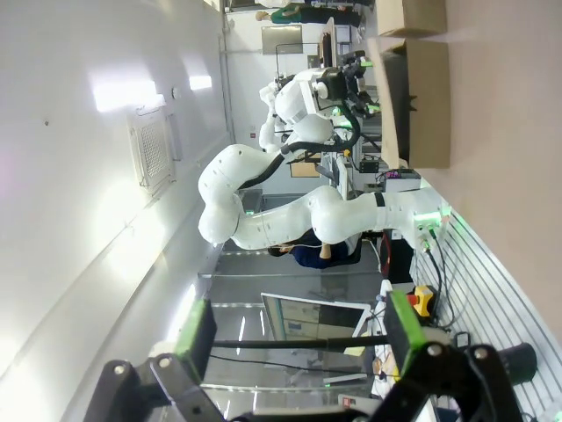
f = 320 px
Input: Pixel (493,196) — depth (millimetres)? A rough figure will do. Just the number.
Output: 390
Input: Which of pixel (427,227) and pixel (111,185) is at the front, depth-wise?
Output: pixel (427,227)
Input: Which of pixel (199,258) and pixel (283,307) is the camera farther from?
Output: pixel (199,258)
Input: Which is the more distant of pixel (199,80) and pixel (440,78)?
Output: pixel (199,80)
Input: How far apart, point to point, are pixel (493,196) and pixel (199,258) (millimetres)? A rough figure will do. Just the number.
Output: 4063
